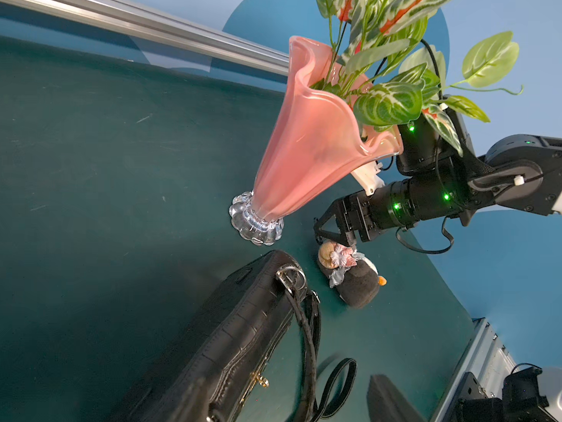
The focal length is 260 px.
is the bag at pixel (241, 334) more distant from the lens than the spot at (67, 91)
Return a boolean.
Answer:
False
